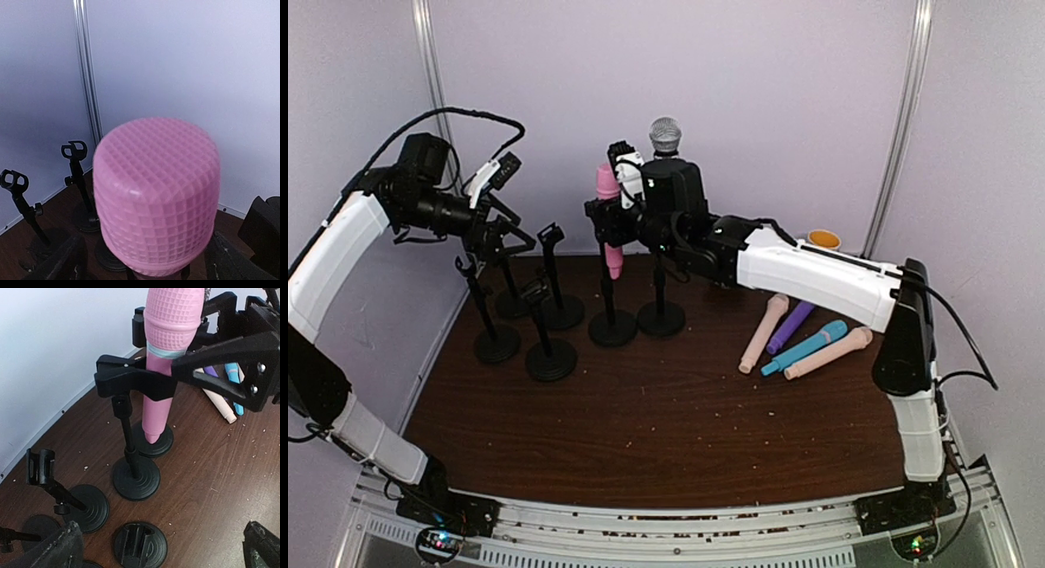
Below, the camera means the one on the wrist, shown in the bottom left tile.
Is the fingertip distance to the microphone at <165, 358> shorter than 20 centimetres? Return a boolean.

true

